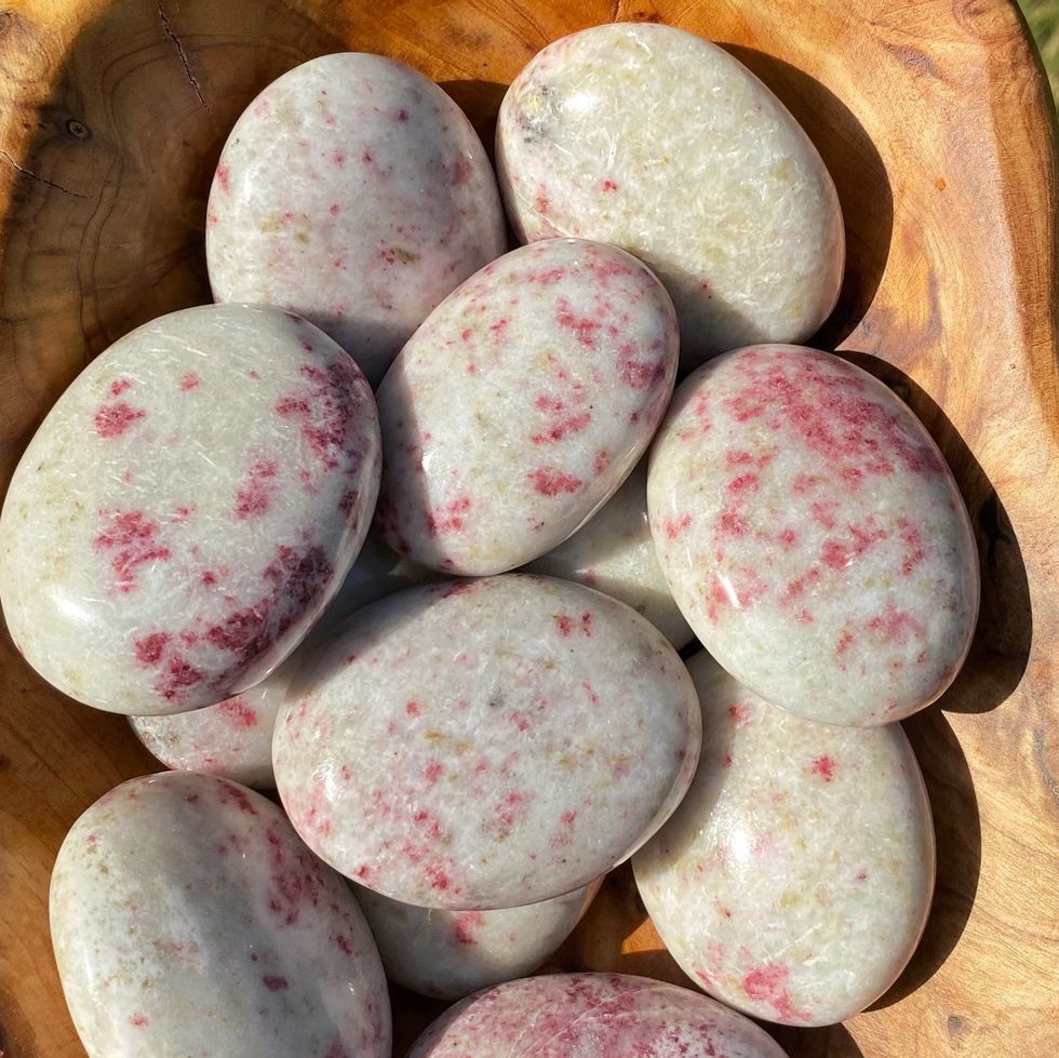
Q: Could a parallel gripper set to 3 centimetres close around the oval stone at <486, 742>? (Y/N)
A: N
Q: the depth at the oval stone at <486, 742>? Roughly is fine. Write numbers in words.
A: twenty-four centimetres
